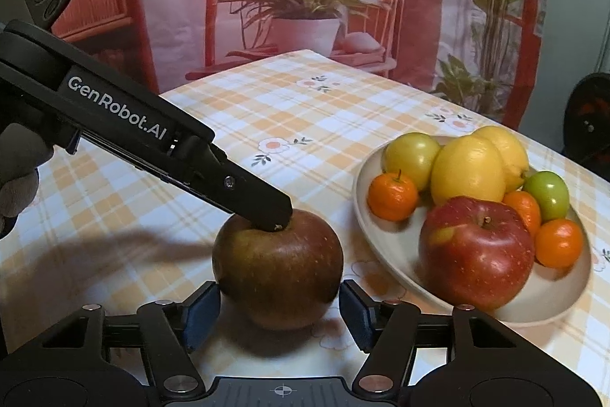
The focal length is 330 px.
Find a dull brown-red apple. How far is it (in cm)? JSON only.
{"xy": [279, 267], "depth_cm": 12.5}
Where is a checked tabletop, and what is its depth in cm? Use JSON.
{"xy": [303, 112], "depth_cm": 37.2}
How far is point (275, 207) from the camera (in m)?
0.133
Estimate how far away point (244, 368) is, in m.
0.156
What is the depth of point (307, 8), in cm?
57.0
